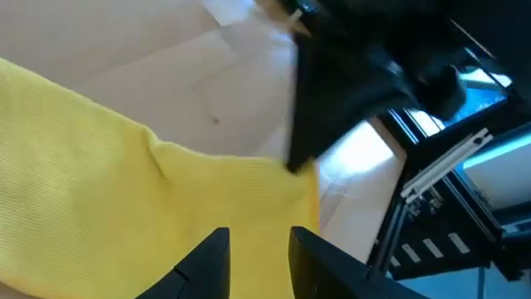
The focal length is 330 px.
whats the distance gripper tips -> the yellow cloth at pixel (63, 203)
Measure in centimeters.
Approx. 17.3 cm.
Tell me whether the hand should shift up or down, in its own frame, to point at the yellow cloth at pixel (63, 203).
Down.
